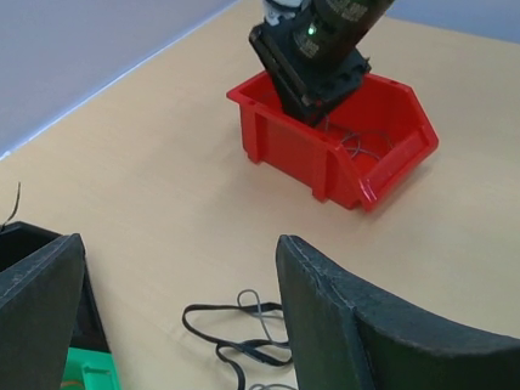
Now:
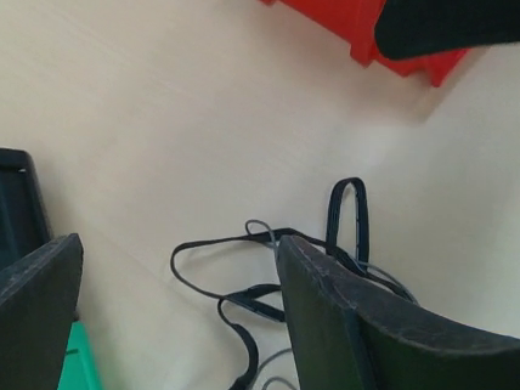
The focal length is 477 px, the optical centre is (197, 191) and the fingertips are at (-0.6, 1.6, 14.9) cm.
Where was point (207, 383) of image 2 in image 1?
out of view
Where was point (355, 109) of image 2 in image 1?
[316, 230]
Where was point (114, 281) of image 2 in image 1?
[137, 338]
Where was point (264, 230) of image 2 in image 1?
[254, 302]
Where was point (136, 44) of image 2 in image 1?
[164, 185]
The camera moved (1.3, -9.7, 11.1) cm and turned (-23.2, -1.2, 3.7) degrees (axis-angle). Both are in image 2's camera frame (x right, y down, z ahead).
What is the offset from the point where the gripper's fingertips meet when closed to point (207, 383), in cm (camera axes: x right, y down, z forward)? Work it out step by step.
Match in image 1: out of view, so can't triangulate
Depth by eye ≈ 26.9 cm
Right of the camera = (x − centre x) × depth ÷ focal length = (207 − 197) × 26.9 ÷ 477 = 0.6 cm
Down from the camera = (y − centre y) × depth ÷ focal length = (383 − 191) × 26.9 ÷ 477 = 10.8 cm
Offset = (right, down, depth) − fingertips = (0.6, 10.8, 26.9) − (-0.6, 1.6, 14.9) = (1.2, 9.2, 12.0) cm
Is that point where the fingertips would close? no
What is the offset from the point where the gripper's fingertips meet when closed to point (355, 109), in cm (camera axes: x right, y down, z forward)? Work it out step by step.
Match in image 1: (316, 230)
Lens distortion: small
With the camera's turn undone = (316, 230) rotated by (23.2, 1.2, -3.7) degrees = (329, 22)
Parallax in y = 22 − 109 = -87 px
Pixels from centre = 22 − 191 = -169 px
Depth = (focal length × move down − pixels from centre × move ahead) ÷ parallax = (477 × (-9.7) − (-169) × 11.1) ÷ (-87) = (-4626.9 − (-1875.9)) ÷ (-87) = -2751 ÷ (-87) = 31.6 cm
Right of the camera = (x − centre x) × depth ÷ focal length = (355 − 197) × 31.6 ÷ 477 = 10.5 cm
Down from the camera = (y − centre y) × depth ÷ focal length = (109 − 191) × 31.6 ÷ 477 = -5.4 cm
Offset = (right, down, depth) − fingertips = (10.5, -5.4, 31.6) − (-0.6, 1.6, 14.9) = (11.1, -7.0, 16.7) cm
Is that point where the fingertips would close? no
